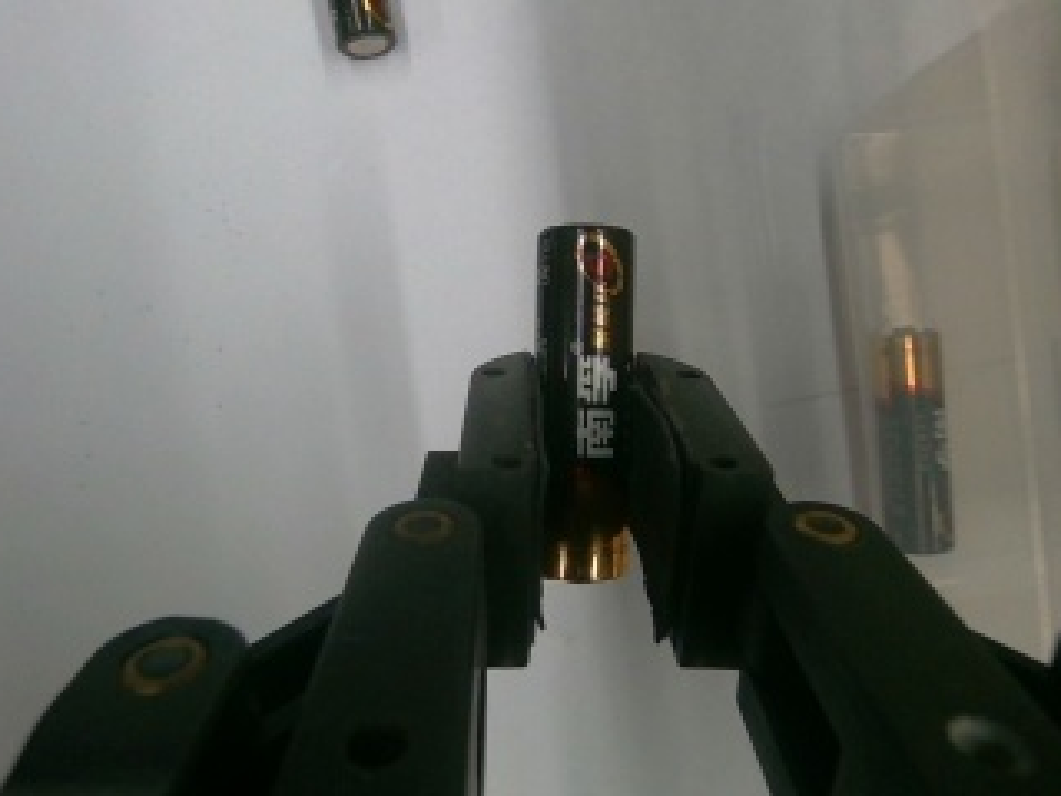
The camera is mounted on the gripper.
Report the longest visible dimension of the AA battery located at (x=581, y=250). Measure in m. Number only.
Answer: 0.045
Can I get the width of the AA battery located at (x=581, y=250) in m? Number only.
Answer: 0.010
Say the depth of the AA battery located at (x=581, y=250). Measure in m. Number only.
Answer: 0.088
